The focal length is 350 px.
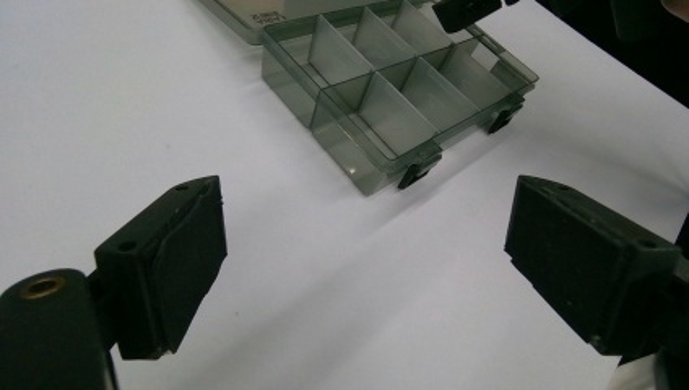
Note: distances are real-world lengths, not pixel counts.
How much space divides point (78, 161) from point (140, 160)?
0.03 meters

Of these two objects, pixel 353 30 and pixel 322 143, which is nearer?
pixel 322 143

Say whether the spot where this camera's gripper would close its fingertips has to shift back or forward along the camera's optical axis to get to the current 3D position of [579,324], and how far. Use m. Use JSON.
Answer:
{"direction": "back", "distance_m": 0.035}

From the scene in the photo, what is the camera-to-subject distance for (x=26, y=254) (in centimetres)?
16.1

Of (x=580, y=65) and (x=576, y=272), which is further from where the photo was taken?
(x=580, y=65)

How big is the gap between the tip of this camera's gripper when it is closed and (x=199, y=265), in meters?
0.05

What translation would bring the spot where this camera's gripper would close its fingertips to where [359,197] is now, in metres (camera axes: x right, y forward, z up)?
(0.000, 0.121, 0.000)

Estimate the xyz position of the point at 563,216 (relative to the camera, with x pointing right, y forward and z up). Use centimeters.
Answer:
(5.0, 8.0, -0.5)

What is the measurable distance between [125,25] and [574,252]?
0.31 metres

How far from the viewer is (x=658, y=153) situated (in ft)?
1.24

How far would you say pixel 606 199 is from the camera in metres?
0.31

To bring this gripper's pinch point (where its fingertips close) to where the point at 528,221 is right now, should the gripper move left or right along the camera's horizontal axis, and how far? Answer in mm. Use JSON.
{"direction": "right", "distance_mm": 38}

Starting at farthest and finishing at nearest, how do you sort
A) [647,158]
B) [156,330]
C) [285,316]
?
[647,158] > [285,316] > [156,330]

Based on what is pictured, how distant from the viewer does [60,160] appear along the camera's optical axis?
0.19 meters

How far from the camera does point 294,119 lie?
0.831 feet

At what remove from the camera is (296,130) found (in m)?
0.25

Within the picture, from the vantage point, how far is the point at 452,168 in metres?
0.27

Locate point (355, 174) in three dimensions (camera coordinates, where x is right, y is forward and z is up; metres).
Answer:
(0.007, 0.231, 0.013)

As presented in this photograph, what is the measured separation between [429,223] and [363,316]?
0.265 feet

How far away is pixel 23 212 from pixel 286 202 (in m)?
0.13

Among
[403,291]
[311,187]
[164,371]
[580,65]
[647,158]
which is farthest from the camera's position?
[580,65]

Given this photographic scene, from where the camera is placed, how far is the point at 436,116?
0.28 meters

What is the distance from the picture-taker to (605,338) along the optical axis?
0.07m

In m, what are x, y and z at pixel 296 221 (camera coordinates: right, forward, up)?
(-0.029, 0.210, -0.016)

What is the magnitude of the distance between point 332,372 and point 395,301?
5.2 centimetres

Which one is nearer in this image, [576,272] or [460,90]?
[576,272]

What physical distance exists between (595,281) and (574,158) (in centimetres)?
30.6
